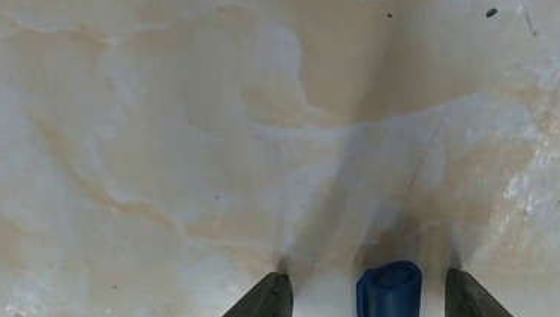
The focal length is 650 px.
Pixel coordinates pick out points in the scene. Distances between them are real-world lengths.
Q: how far apart the spot at <360, 225> and the spot at <95, 63>
A: approximately 2.5 inches
Q: Determine the distance from the spot at <333, 290> to the spot at <333, 88>.
A: approximately 2.0 inches
Q: Say the depth of the spot at <333, 290>.
A: approximately 6.0 inches
Q: Estimate the camera's range to the spot at <268, 108>.
A: approximately 5.2 inches
Q: Looking at this photo, what's the depth of the spot at <95, 63>?
A: approximately 5.3 inches
Q: Using depth, how far is the spot at <261, 11> from the spot at <268, 108>?
A: approximately 0.8 inches
Q: What's the camera's distance to the spot at <313, 211>?
A: approximately 5.6 inches
Q: Please report the distance between the lens and the spot at <360, 225>.
A: approximately 5.6 inches
